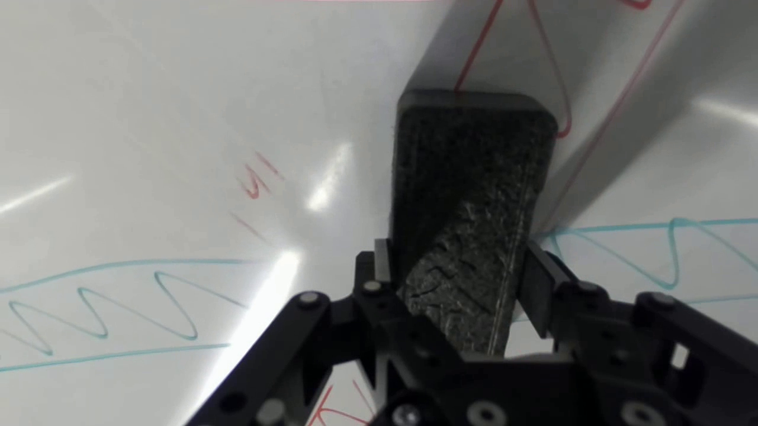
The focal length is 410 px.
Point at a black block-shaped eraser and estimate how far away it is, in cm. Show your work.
Position in the image: (468, 177)
Opposite edges: (391, 214), (530, 226)
Apparent size = sqrt((530 - 391)**2 + (226 - 214)**2) = 140 px
Real size ~ 4.9 cm
Depth = focal length * real size / apparent size = 410 * 4.9 / 140 = 14.4 cm
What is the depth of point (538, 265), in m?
0.142
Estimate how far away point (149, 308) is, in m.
0.218
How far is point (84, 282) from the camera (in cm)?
21.3
